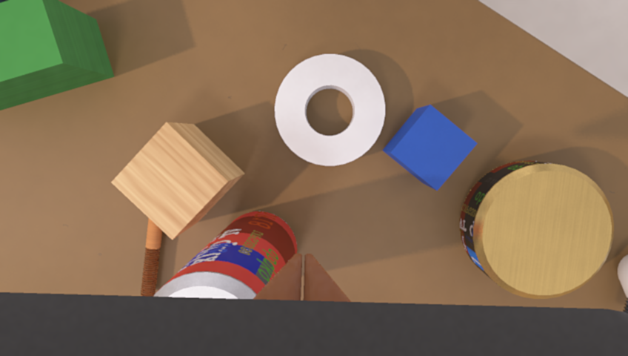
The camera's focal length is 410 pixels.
> How far from the camera would you say point (586, 38) is? Reply in plain English.
Point (586, 38) sits about 85.1 cm away.
> Which of the two, the block near (47, 50) or the bolt near (151, 259), is further from the camera? Reply in plain English.
The bolt is the farther one.
> From the camera, how far is the cube near (178, 177)? Reply in plain English.
Around 23.7 cm.
> Along the viewing direction, how far away is the can near (236, 259)? Reply in plain English.
Roughly 17.7 cm.
> Straight-line distance, the cube near (178, 177) to the block near (47, 50)? Reply in plain English.
roughly 9.8 cm
> From the camera, how far is point (442, 44)? Reply in plain English.
About 27.1 cm from the camera.
